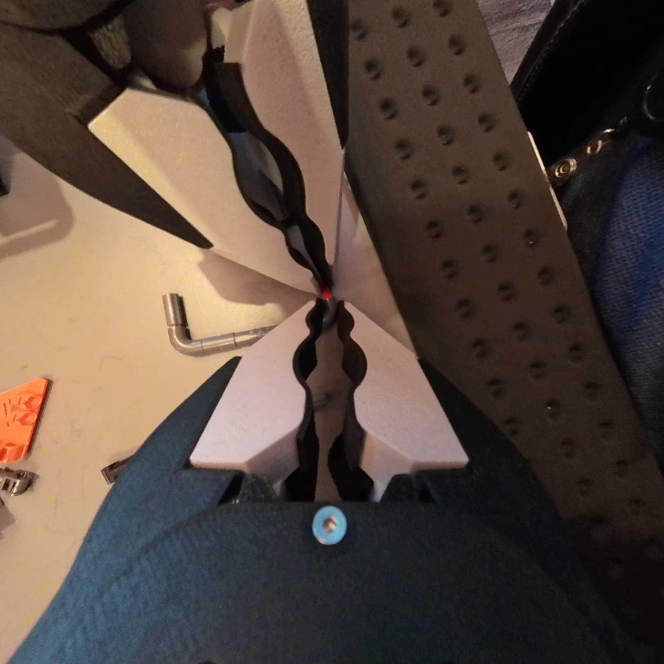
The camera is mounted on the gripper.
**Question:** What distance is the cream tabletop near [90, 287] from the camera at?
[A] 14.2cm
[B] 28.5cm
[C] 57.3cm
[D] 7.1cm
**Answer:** [A] 14.2cm

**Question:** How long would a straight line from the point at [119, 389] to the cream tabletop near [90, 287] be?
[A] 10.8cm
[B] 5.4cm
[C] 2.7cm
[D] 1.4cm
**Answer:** [B] 5.4cm

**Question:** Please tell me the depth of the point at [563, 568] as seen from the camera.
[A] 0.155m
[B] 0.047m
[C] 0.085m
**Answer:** [B] 0.047m

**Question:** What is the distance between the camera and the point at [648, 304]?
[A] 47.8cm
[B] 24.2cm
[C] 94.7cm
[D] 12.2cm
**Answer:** [D] 12.2cm

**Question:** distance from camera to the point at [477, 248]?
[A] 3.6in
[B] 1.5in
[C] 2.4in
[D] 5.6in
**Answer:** [D] 5.6in

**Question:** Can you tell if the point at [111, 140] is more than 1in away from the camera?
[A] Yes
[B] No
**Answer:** [A] Yes

